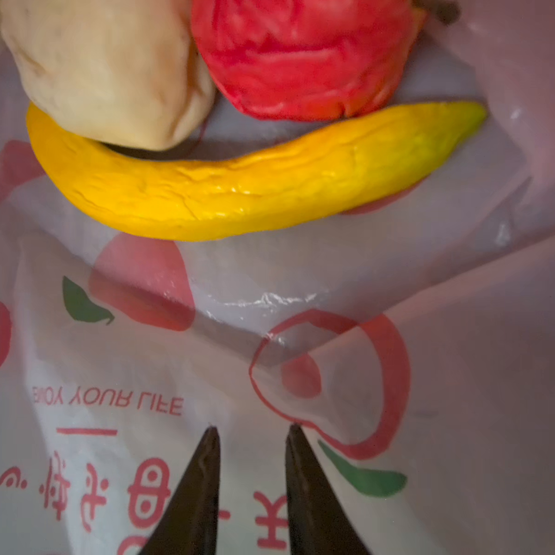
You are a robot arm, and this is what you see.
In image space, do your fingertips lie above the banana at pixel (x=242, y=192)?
No.
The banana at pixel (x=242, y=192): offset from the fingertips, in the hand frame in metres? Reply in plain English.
Move the gripper 0.00 metres to the left, 0.06 metres up and 0.04 metres forward.
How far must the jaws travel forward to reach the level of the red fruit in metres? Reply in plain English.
The red fruit: 0.04 metres.
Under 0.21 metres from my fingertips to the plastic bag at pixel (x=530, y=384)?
yes
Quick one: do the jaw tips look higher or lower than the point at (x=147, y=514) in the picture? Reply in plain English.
In the picture, the jaw tips appear higher than the point at (x=147, y=514).
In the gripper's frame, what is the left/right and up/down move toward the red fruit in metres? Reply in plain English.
Approximately 0.02 metres to the right and 0.10 metres up.
